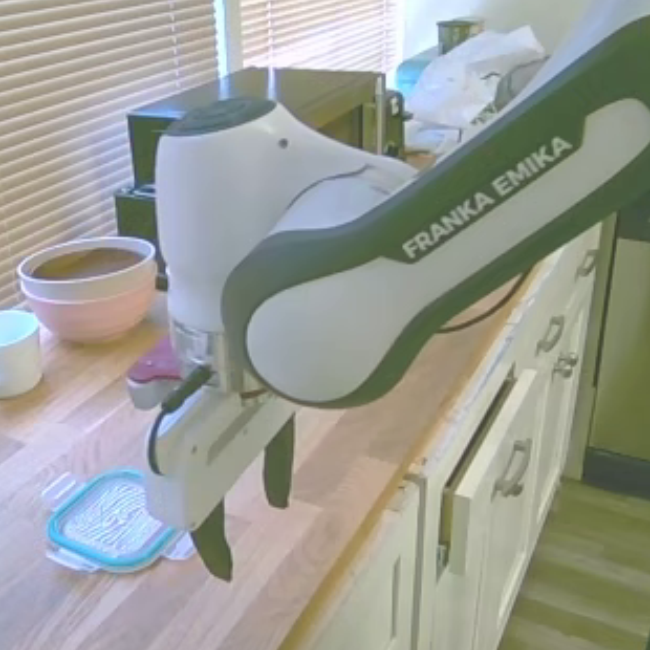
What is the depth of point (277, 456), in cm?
67.1
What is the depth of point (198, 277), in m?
0.513
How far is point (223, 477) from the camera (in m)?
0.564
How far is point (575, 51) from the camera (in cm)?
35.0
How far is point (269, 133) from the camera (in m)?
0.473
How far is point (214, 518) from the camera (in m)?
0.587
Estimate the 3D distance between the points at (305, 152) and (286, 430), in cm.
25.8
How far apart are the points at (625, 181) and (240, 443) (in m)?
0.315
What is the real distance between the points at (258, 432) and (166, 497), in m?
0.093
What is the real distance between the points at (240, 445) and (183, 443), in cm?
6.9
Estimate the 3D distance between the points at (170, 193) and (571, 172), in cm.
23.5
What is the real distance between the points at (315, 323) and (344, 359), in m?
0.023
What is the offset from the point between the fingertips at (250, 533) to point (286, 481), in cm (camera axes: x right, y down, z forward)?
3.0, -4.0, 1.1
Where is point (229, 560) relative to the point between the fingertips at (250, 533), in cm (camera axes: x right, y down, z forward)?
-1.7, 0.8, -5.0
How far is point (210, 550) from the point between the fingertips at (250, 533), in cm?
5.8
